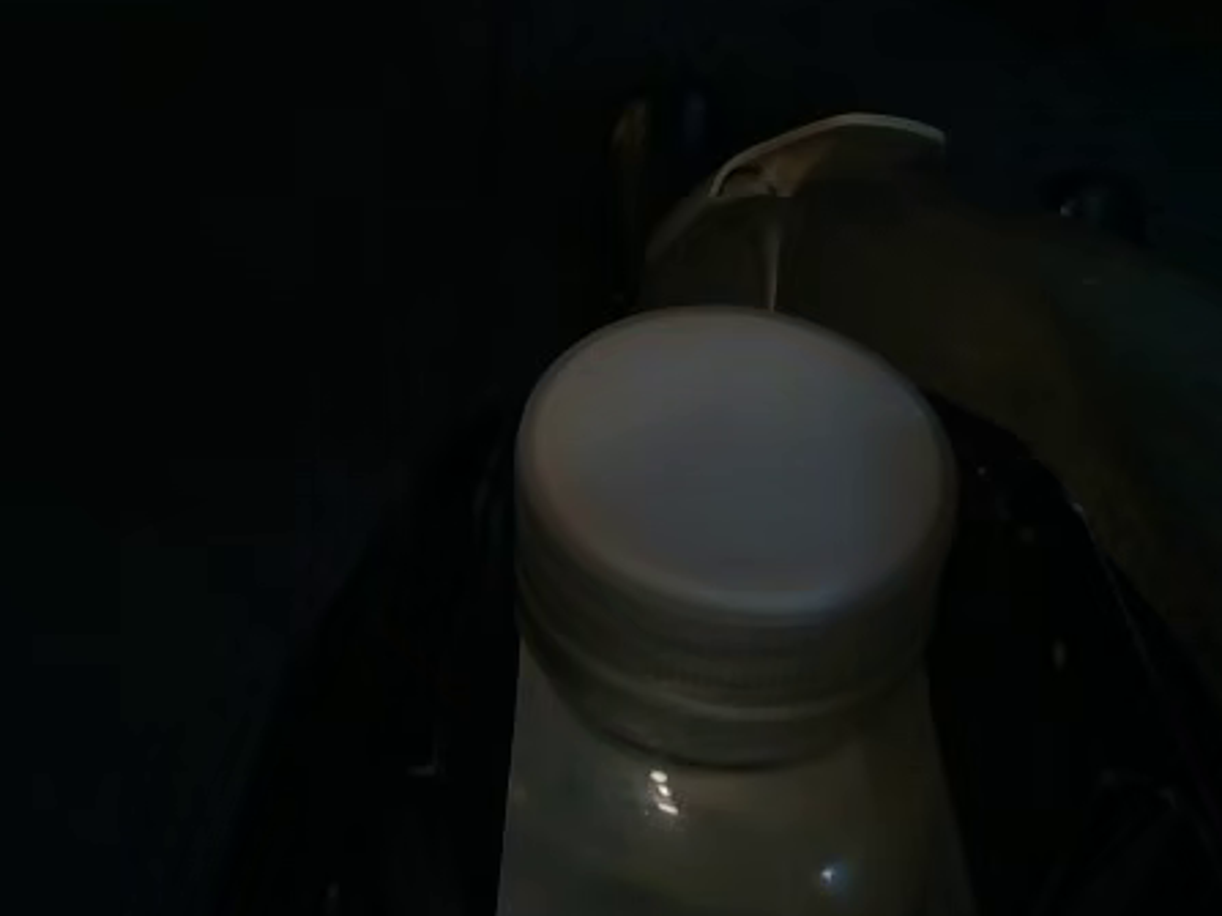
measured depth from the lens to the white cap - 84 millimeters
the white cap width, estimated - 32 millimeters
